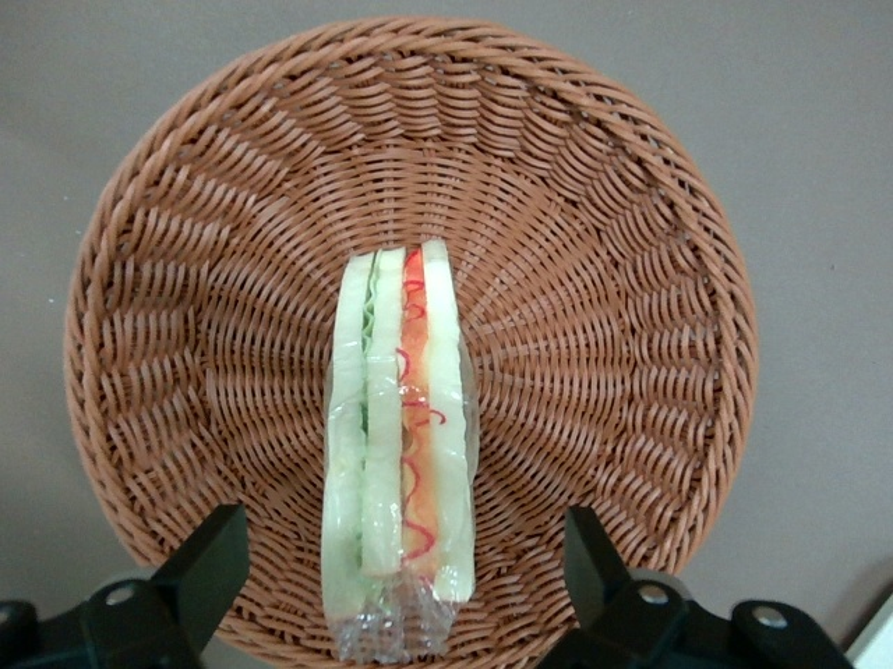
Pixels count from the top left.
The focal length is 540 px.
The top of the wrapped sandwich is 131mm above the work surface.
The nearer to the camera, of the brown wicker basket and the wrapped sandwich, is the wrapped sandwich.
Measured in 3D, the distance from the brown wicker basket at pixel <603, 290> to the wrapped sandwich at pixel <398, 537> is 156mm.
